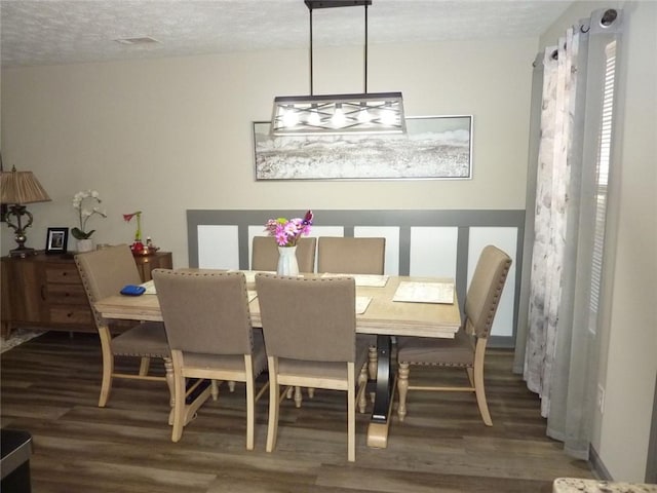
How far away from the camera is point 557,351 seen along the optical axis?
8.47ft

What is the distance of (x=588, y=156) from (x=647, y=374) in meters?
1.01

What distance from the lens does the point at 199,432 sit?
2.80m

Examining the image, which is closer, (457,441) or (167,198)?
(457,441)

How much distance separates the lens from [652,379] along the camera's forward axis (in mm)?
1920

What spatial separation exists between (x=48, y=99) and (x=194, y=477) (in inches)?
151

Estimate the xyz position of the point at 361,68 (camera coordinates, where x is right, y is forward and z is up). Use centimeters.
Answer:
(27, 404, 144)

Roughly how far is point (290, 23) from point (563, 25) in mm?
1770

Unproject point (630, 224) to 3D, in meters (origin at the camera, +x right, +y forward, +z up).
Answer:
(1.28, 2.11, 0.09)

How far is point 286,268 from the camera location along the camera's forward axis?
9.74ft

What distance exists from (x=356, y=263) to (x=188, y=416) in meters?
1.53

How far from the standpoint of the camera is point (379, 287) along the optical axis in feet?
10.2

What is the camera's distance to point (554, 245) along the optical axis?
2.84 meters

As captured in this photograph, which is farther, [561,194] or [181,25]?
[181,25]

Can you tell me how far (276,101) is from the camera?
2.77 m

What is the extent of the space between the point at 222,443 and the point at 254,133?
255cm

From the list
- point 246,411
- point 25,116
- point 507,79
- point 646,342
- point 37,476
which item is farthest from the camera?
point 25,116

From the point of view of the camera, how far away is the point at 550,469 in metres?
2.42

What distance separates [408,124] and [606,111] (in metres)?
1.80

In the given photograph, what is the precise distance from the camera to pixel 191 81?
14.1 feet

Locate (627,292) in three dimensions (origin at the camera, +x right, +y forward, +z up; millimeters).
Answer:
(1283, 2137, -196)

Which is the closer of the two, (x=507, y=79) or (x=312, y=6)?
(x=312, y=6)

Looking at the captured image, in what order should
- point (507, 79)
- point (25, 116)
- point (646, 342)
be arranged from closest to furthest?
point (646, 342) < point (507, 79) < point (25, 116)
